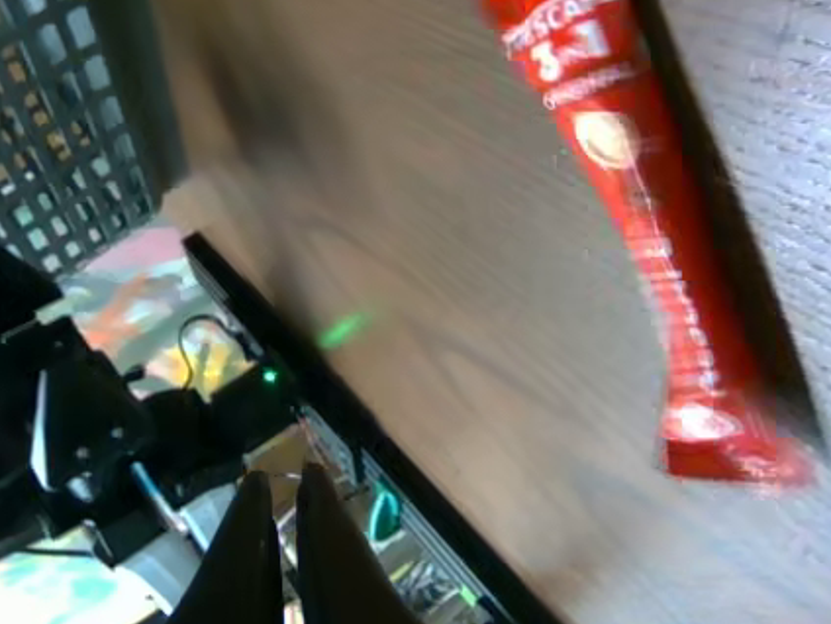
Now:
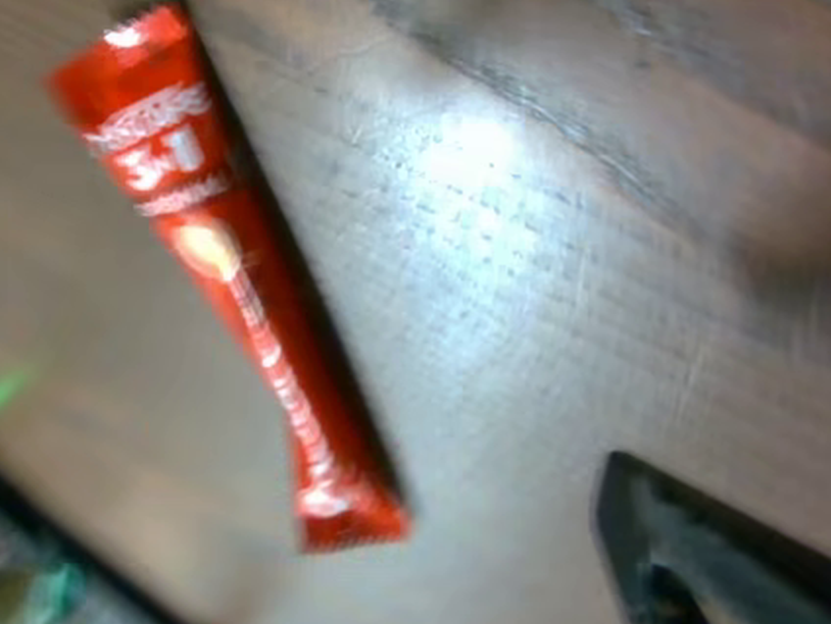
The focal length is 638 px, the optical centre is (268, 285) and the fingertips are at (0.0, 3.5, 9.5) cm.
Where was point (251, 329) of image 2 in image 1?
[638, 216]
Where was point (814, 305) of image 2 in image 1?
out of view
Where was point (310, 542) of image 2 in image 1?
[672, 466]
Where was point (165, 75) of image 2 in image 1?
out of view
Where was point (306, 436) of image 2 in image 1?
[693, 337]
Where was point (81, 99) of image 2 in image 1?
[500, 1]
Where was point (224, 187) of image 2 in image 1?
[630, 73]
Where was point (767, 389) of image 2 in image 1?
out of view
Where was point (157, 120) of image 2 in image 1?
[570, 10]
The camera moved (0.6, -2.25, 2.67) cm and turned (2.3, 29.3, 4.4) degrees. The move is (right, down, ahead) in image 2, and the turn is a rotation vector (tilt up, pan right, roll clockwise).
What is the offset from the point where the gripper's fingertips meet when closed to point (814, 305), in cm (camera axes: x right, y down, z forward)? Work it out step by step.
Match in image 1: out of view, so can't triangulate
Depth: about 9.5 cm
Right of the camera = (x - centre x) * depth / focal length = (814 - 268) * 9.5 / 638 = 8.1 cm
Down from the camera = (y - centre y) * depth / focal length = (305 - 285) * 9.5 / 638 = 0.3 cm
From the fingertips = (right, down, depth) - fingertips = (8.1, 0.3, 9.5) - (0.0, 3.5, 9.5) = (8.1, -3.2, 0.0) cm
Between the fingers? no
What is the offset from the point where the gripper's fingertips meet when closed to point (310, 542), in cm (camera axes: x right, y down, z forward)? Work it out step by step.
Match in image 1: (672, 466)
Lens distortion: small
Without the rotation = (672, 466) rotated by (-2.3, -29.3, -4.4) degrees = (315, 448)
Disparity in y = 448 - 542 = -94 px
Pixels from centre = 448 - 285 = 163 px
Depth = (focal length * move down - pixels from centre * move ahead) / disparity = (638 * (-2.25) - 163 * 2.67) / (-94) = (-1435.5 - 435.21) / (-94) = -1870.71 / (-94) = 19.9 cm
Right of the camera = (x - centre x) * depth / focal length = (310 - 268) * 19.9 / 638 = 1.3 cm
Down from the camera = (y - centre y) * depth / focal length = (542 - 285) * 19.9 / 638 = 8.0 cm
From the fingertips = (right, down, depth) - fingertips = (1.3, 8.0, 19.9) - (0.0, 3.5, 9.5) = (1.3, 4.5, 10.4) cm
Between the fingers? no
